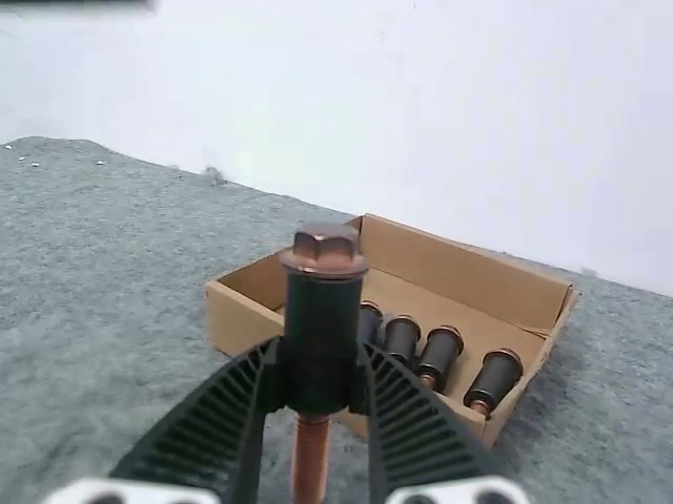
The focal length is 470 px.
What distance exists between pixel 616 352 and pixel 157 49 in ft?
1.738

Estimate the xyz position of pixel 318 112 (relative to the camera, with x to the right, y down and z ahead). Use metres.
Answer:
(-0.028, -0.138, 0.467)

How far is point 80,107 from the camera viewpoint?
2.030 feet

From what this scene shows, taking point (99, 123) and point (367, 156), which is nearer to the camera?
point (367, 156)

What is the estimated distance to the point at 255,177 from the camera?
52.9 centimetres

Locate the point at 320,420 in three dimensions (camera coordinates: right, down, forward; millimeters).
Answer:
(-7, 43, 122)

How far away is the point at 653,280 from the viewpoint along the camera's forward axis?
0.385 metres

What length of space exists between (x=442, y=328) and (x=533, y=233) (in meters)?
0.196

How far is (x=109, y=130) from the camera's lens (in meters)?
0.608

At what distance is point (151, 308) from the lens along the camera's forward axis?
0.979 ft

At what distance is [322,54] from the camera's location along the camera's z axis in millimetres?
444

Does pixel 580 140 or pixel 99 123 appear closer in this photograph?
pixel 580 140

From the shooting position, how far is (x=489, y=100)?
39.2 centimetres

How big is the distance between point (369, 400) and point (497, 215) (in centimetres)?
35.2

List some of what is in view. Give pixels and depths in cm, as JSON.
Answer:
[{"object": "black sleeve", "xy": [319, 336], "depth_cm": 11.0}, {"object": "copper bolt", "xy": [323, 250], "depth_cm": 10.5}]

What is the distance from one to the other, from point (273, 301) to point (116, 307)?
98 mm

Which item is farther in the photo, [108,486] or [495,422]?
[495,422]

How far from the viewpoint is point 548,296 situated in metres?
0.296
